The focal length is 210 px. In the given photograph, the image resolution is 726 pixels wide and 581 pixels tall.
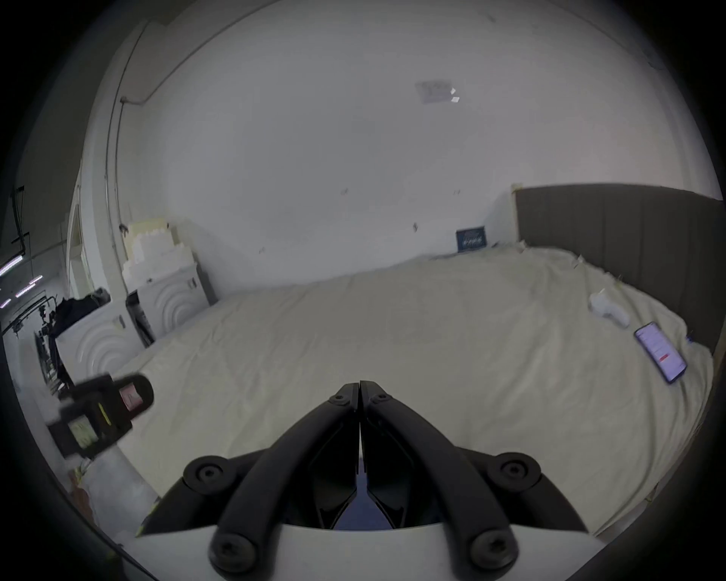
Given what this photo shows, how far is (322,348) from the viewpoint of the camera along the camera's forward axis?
0.504 metres

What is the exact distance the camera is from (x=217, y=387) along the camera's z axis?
41.6 cm

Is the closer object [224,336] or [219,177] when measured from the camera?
[224,336]

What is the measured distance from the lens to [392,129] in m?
0.948

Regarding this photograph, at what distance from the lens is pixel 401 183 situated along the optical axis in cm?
105.0

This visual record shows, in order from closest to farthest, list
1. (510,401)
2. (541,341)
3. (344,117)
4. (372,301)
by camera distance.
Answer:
(510,401), (541,341), (372,301), (344,117)

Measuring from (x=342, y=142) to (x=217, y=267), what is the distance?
4.178 feet

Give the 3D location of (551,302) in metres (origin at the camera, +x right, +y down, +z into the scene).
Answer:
(0.458, 0.028, 0.390)

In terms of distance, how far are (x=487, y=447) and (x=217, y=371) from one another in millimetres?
629

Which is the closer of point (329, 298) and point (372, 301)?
point (372, 301)

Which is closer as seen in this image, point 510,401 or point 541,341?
point 510,401

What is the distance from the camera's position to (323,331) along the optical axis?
58.0 centimetres

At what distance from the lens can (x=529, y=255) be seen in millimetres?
669

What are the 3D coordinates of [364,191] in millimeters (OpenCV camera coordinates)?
(5, -541, 1096)

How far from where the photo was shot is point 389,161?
1017mm

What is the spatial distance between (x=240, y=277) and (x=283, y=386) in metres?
1.278

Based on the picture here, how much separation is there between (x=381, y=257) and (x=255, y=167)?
997 mm

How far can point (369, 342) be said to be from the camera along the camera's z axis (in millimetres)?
482

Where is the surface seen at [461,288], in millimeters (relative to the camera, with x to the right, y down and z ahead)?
(300, -7, 614)

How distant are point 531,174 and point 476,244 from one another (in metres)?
0.580

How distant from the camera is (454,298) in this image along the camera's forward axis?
57.1 cm

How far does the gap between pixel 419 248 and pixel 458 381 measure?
36.91 inches

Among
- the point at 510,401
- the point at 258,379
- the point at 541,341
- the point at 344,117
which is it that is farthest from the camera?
the point at 344,117
